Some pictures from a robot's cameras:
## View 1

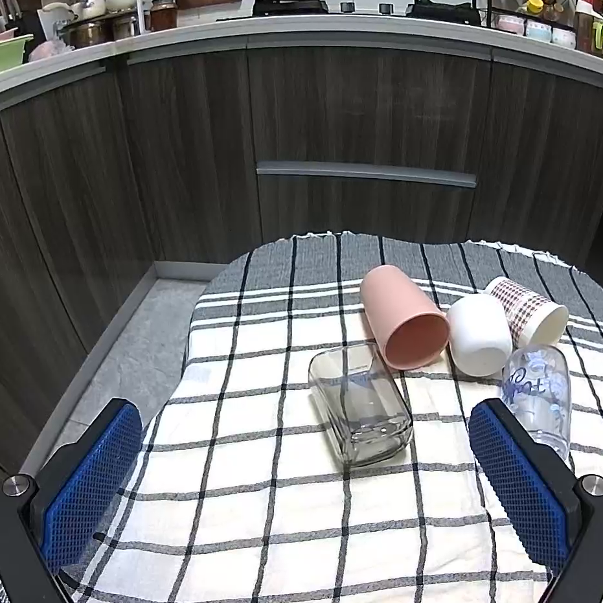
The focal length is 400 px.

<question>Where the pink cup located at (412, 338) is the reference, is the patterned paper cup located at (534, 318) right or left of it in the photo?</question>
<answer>right</answer>
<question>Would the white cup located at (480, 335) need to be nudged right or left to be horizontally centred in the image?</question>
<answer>left</answer>
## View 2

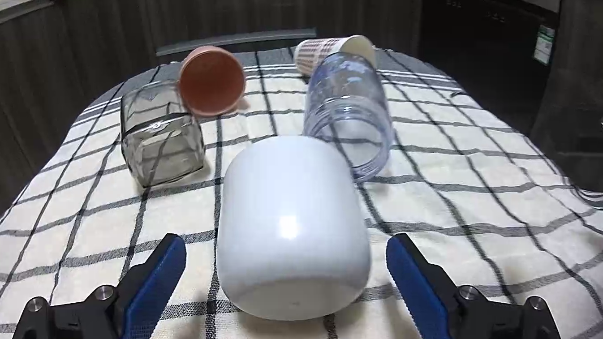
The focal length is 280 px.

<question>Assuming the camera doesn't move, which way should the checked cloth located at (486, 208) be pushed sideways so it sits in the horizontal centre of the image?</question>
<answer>left</answer>
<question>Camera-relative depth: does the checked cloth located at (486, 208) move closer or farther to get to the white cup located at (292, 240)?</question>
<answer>closer</answer>
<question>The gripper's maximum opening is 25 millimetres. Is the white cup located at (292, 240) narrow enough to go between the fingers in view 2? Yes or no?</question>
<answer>no</answer>
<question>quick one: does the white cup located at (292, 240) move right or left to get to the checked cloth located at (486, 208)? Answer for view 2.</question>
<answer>right</answer>
